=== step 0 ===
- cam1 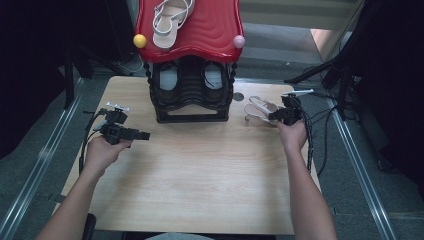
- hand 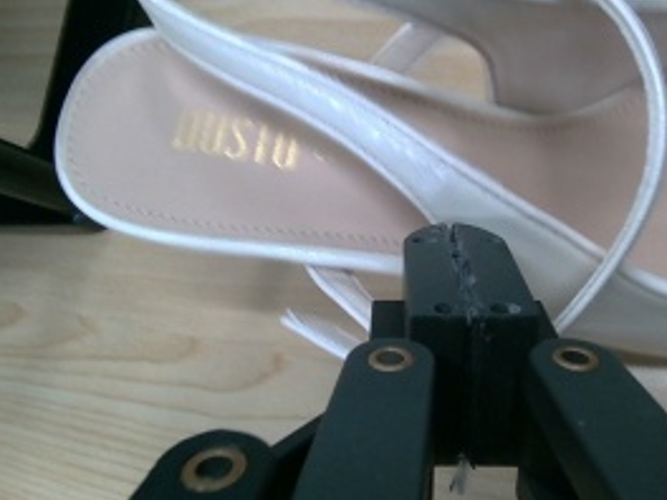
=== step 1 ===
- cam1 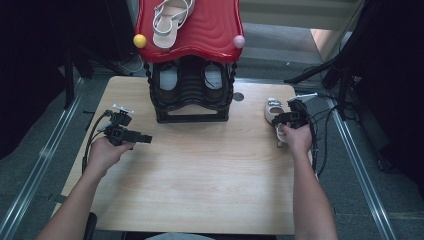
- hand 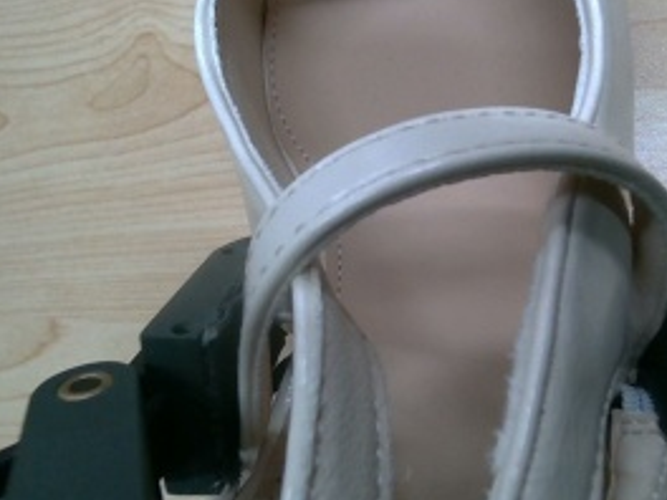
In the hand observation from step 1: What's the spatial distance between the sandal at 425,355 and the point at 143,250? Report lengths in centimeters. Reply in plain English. Estimated: 8.4 centimetres.
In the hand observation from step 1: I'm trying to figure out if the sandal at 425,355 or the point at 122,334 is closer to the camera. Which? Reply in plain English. That would be the sandal at 425,355.
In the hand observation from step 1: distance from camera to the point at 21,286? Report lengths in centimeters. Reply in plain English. It's roughly 16.2 centimetres from the lens.
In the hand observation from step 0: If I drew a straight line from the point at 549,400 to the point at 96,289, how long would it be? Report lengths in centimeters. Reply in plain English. Estimated: 18.6 centimetres.
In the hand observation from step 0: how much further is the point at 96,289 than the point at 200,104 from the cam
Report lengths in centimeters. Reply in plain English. 6.2 centimetres behind.
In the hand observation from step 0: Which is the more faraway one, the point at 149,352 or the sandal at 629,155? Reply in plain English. The point at 149,352 is farther.
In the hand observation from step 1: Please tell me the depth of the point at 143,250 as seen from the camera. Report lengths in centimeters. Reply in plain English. It's about 14.8 centimetres away.
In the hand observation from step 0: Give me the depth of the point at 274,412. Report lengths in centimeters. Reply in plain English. That's 17.2 centimetres.
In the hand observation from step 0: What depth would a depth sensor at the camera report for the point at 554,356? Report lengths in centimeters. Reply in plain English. It's about 7.2 centimetres away.
